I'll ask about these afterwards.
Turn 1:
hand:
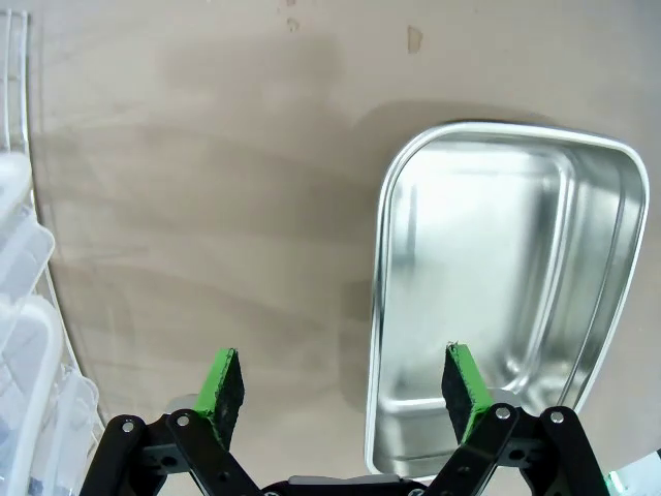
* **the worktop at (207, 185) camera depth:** 17.1 cm
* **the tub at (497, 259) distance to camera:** 18.8 cm
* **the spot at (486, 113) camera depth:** 16.0 cm
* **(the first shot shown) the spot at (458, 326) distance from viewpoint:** 20.3 cm
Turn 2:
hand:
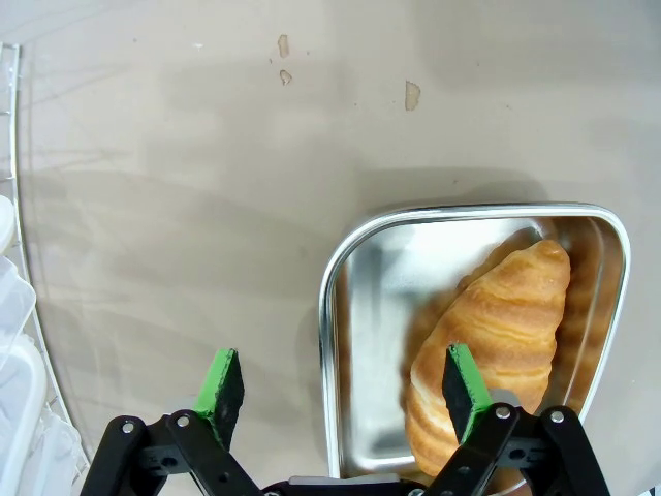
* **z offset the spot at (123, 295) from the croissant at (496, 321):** 2.5 cm
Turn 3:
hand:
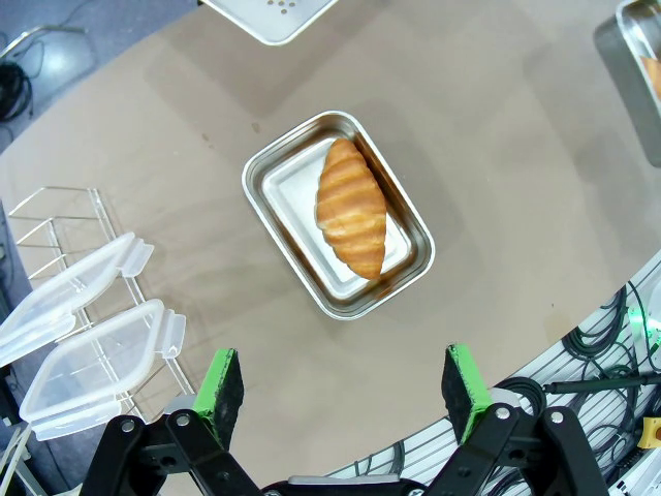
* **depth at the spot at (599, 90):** 40.5 cm
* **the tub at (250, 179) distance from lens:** 36.5 cm
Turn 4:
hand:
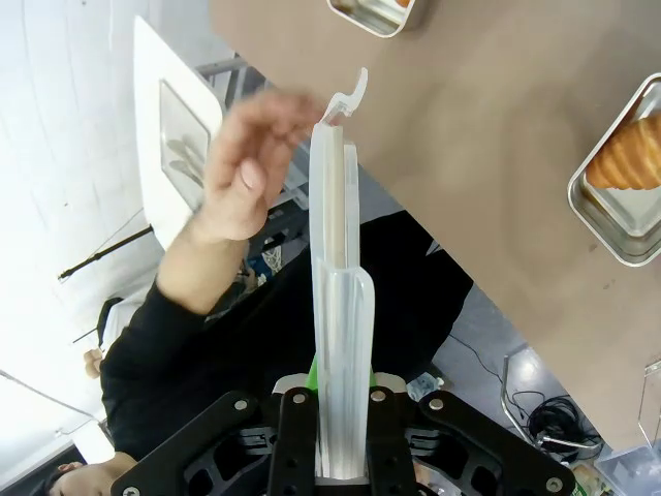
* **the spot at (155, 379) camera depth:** 50.0 cm
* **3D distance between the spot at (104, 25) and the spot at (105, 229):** 124.0 cm
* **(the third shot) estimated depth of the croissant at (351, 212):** 35.7 cm
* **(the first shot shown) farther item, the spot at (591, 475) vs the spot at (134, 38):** the spot at (134, 38)
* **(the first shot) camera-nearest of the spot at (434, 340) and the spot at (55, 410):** the spot at (55, 410)
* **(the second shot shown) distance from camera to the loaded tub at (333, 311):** 16.9 cm
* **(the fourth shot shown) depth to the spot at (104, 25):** 112.5 cm
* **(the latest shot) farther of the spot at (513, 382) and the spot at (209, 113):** the spot at (513, 382)
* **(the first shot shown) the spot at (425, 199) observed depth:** 17.5 cm
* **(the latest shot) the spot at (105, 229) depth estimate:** 197.6 cm
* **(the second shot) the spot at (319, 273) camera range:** 17.2 cm
